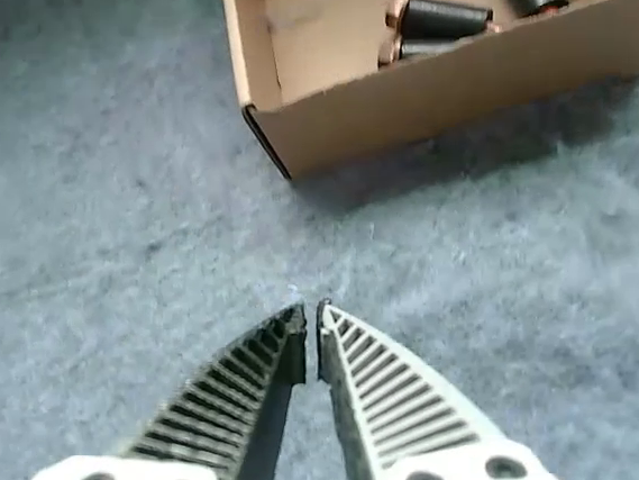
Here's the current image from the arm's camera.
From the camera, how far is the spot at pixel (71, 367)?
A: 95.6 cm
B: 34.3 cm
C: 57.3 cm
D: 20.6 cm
D
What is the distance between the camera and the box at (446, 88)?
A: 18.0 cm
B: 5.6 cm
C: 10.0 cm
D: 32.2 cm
A
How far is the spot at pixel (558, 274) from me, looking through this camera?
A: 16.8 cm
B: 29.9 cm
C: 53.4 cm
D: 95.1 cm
A
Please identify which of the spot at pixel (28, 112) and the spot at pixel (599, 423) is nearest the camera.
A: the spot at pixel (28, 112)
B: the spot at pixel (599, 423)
B
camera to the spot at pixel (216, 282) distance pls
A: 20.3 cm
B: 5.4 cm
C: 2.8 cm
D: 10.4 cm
A
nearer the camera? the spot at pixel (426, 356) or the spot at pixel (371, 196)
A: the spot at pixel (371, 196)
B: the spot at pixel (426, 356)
B
